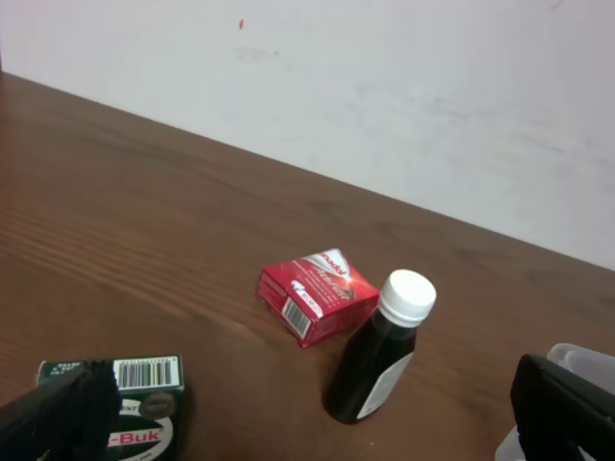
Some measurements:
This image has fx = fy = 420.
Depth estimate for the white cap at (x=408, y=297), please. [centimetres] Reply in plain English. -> In camera coordinates, the white cap at (x=408, y=297) has a depth of 24.1cm.
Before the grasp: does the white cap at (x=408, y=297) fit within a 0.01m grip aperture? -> No.
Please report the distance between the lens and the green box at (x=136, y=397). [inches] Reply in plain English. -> The distance from the camera to the green box at (x=136, y=397) is 7.9in.
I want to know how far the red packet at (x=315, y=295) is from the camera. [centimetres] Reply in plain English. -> The red packet at (x=315, y=295) has a depth from the camera of 33.2cm.
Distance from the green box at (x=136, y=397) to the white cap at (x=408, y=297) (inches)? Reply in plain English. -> Measured point to point, the white cap at (x=408, y=297) and the green box at (x=136, y=397) are 6.0in apart.
